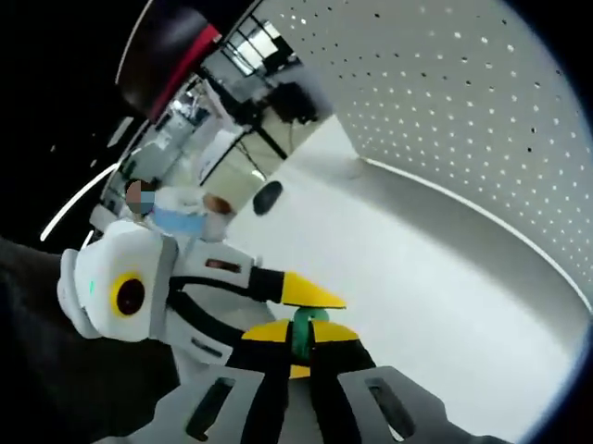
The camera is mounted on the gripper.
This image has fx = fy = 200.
farther item, point (204, 265) vs point (300, 182):
point (300, 182)
spatial distance point (227, 279) to point (419, 363) (cm):
25.6
range to point (318, 103) (cm):
211.4
